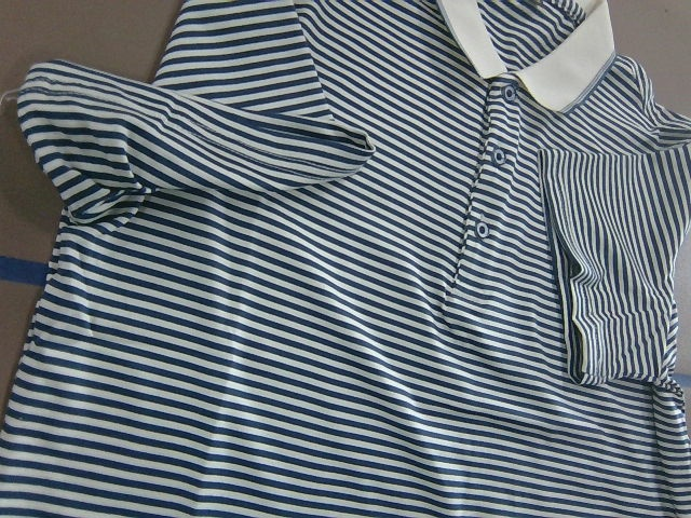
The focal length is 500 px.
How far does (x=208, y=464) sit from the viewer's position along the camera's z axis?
0.238m

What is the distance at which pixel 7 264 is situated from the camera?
0.705 feet

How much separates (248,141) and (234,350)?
0.106 m

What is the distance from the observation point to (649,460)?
37.2 centimetres

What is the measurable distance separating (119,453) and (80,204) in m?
0.112

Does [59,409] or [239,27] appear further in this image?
[239,27]

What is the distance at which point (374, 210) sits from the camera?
0.956 feet

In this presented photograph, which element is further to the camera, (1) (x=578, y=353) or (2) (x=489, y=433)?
(1) (x=578, y=353)

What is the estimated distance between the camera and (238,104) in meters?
0.267

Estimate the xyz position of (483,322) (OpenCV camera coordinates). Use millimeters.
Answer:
(85, 37, 313)

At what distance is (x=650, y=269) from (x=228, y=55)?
340 mm

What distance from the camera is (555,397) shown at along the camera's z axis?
33.5 cm

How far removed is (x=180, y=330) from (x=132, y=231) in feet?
0.172

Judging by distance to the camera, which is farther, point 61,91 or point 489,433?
point 489,433

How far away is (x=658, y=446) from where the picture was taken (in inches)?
14.88

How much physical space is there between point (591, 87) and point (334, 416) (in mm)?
300

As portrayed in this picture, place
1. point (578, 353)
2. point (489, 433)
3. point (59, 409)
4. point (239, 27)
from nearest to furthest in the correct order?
point (59, 409) → point (239, 27) → point (489, 433) → point (578, 353)

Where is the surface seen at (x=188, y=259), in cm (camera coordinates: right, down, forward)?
(-7.7, -0.1, 24.6)

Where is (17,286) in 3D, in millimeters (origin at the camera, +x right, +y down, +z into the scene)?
(-141, 11, 216)

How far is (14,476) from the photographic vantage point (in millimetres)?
206

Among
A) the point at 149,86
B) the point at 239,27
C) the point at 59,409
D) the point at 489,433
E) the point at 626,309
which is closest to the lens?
the point at 59,409

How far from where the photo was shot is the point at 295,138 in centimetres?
26.5

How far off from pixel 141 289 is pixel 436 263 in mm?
166
